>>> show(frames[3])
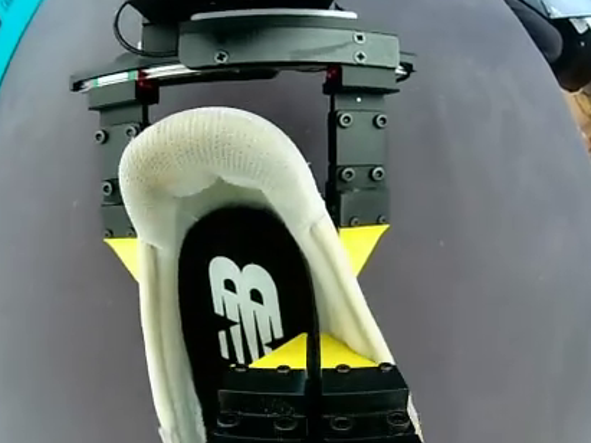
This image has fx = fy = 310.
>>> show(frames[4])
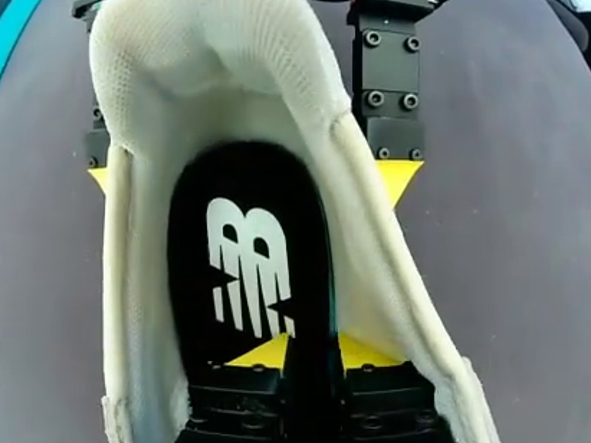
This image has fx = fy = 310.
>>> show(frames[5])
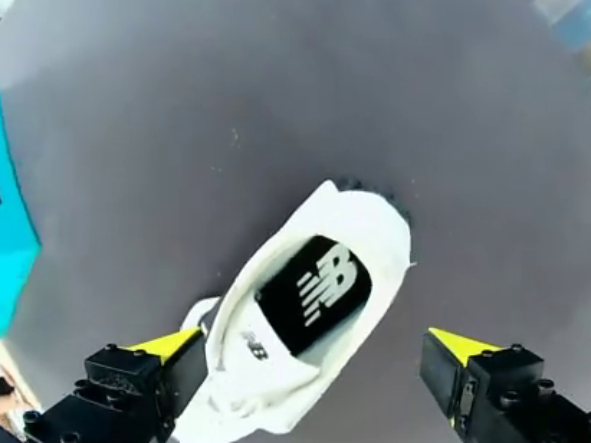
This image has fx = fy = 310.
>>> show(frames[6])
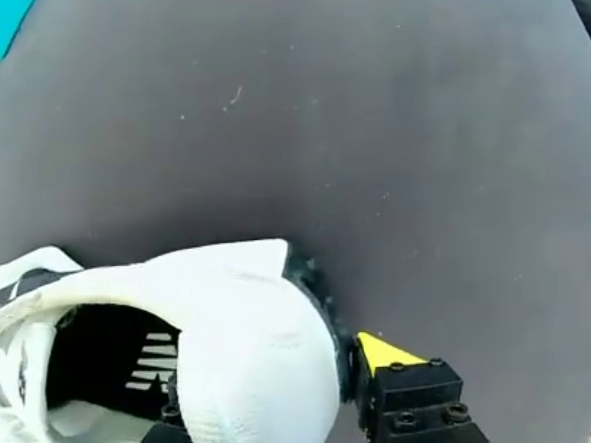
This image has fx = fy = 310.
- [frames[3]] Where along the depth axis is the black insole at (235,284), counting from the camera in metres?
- about 0.130 m
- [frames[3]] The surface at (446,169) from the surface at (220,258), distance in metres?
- about 0.161 m
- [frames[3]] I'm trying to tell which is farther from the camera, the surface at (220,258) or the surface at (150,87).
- the surface at (220,258)
